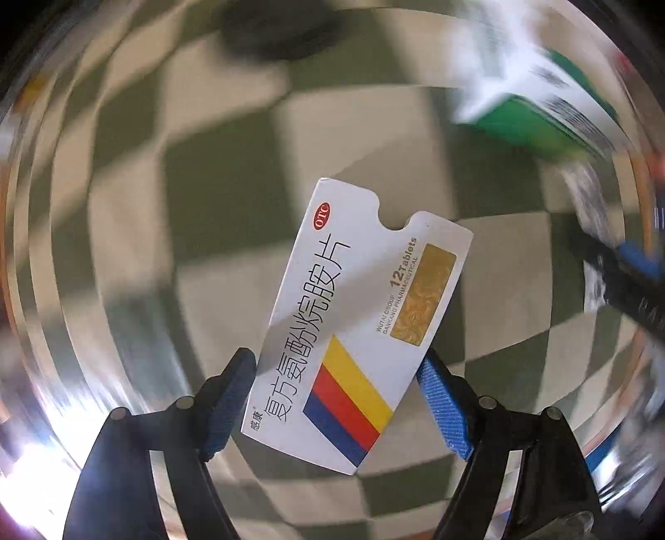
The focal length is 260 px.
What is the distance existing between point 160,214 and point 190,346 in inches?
2.95

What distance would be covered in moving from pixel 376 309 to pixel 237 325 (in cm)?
6.9

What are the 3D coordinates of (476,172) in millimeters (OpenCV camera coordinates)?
(76, -60, 113)

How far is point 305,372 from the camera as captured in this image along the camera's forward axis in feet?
0.35

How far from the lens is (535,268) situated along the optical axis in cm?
11.8

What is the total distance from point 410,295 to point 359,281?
22 millimetres

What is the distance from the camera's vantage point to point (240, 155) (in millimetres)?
110

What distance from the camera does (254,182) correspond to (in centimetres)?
11.3

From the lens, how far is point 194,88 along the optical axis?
0.10 metres

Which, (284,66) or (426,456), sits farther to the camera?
(426,456)

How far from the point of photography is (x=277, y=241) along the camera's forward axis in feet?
0.38

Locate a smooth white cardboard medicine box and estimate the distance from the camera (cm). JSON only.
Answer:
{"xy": [353, 328], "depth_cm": 10.5}

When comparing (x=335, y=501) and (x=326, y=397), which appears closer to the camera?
(x=326, y=397)

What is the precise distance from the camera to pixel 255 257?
0.385ft

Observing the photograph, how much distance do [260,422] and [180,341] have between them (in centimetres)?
6.3

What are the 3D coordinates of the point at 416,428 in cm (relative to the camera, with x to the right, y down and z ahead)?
(4.9, 8.7, 13.0)

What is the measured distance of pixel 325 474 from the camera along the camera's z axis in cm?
13.3
